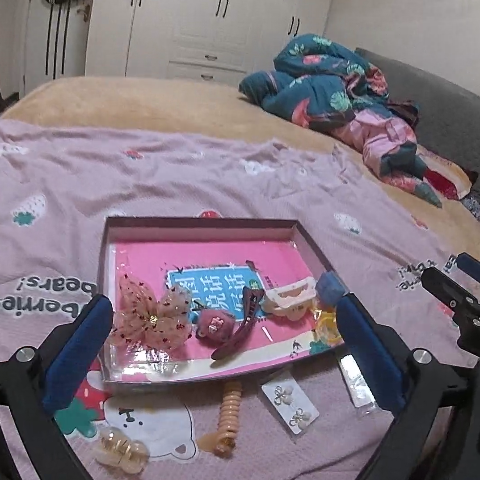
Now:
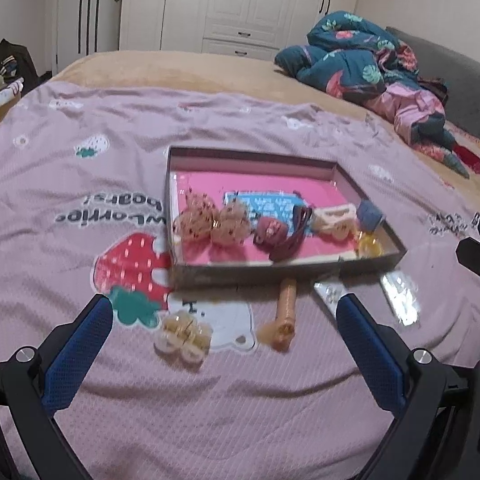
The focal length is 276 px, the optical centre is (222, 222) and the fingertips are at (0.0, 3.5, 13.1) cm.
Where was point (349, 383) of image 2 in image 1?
out of view
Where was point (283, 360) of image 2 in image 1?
[225, 466]
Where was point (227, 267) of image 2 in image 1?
[161, 383]
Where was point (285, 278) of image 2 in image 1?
[229, 382]
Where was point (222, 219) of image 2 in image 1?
[159, 315]
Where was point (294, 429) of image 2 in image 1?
out of view
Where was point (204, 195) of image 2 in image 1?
[141, 282]
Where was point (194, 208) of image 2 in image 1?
[128, 302]
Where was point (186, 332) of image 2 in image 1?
[122, 450]
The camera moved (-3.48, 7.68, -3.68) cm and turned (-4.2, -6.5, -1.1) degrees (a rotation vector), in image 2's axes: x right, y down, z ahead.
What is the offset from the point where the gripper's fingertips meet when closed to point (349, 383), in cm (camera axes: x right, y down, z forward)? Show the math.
In image 1: out of view, so can't triangulate
Estimated depth ≈ 20.2 cm
Right of the camera ≈ 11.7 cm
Down from the camera ≈ 14.8 cm
Offset = (right, down, depth) - fingertips = (11.7, 14.8, 20.2) - (0.0, 3.5, 13.1) = (11.7, 11.3, 7.1) cm
Between the fingers? no
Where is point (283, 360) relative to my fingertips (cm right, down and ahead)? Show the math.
In image 1: (225, 466)
Lens distortion: too large to triangulate
Estimated depth ≈ 21.9 cm
Right of the camera ≈ 5.4 cm
Down from the camera ≈ 12.2 cm
Offset = (right, down, depth) - fingertips = (5.4, 12.2, 21.9) - (0.0, 3.5, 13.1) = (5.4, 8.7, 8.8) cm
Between the fingers? no
